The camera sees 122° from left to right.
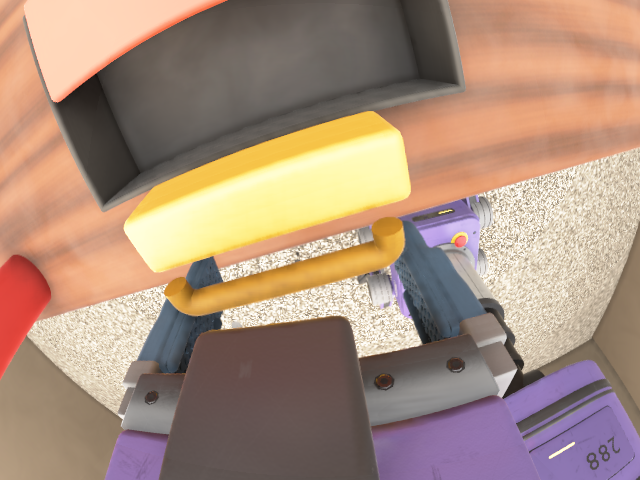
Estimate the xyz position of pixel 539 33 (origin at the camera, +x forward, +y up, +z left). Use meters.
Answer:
(0.140, 0.149, -0.159)

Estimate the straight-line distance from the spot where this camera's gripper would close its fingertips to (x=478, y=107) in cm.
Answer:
15.5

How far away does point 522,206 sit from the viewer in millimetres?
1109

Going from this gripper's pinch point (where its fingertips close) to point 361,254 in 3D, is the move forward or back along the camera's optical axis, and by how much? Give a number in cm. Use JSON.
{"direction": "back", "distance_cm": 6.4}

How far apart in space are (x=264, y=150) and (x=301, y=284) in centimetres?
4.7

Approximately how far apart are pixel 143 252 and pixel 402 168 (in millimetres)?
93

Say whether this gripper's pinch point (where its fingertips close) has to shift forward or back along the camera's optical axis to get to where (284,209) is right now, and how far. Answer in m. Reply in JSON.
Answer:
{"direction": "back", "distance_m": 0.066}

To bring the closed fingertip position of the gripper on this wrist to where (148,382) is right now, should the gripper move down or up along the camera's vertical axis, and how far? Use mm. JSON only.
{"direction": "down", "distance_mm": 30}

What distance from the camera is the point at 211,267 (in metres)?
0.15

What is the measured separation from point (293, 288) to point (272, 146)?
0.05m

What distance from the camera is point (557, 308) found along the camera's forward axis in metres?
1.55

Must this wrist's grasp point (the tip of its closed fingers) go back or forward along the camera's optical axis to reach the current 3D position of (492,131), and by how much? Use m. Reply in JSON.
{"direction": "forward", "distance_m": 0.025}

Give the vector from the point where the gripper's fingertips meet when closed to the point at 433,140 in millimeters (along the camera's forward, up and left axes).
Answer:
(28, 77, -84)

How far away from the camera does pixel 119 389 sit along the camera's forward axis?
5.640 feet

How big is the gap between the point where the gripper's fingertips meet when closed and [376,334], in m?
1.41

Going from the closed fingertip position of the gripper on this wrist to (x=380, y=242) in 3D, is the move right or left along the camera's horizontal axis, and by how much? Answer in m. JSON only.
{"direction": "right", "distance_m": 0.026}

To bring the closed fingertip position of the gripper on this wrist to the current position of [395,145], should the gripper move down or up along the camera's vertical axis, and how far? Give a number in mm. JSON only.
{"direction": "up", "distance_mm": 38}

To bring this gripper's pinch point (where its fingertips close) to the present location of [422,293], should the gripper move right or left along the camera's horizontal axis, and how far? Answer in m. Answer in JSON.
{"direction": "right", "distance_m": 0.045}

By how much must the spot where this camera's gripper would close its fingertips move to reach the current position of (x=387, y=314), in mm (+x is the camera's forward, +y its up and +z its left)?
(1223, -344, -329)

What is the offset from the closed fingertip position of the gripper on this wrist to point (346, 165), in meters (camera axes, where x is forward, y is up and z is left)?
(-0.073, 0.032, -0.016)
